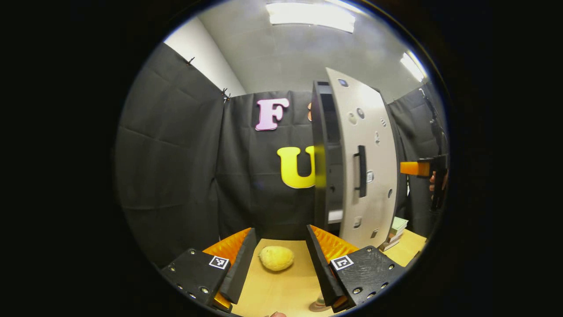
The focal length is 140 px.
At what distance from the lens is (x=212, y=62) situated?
1.45m

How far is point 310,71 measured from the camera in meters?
2.10

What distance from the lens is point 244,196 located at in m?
1.01

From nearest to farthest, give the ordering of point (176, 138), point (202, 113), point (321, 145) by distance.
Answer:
1. point (321, 145)
2. point (176, 138)
3. point (202, 113)

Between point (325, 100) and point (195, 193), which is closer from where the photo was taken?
point (325, 100)

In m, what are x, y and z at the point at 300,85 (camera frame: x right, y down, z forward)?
(0.439, -1.833, 2.630)

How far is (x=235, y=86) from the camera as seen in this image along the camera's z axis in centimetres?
236.9

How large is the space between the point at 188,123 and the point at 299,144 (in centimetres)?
88.6

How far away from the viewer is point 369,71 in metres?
1.65

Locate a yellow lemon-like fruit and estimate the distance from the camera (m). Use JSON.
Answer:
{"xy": [276, 258], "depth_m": 0.521}

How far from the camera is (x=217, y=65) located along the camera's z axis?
1.59 m

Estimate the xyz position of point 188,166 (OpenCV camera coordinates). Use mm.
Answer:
(-660, 52, 847)

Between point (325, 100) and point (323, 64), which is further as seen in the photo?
point (323, 64)

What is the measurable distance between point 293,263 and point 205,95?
1.62m

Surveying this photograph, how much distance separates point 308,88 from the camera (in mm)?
2695

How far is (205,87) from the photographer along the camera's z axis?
40.51 inches

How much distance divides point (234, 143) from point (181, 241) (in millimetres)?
992

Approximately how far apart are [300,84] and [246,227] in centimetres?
301.7
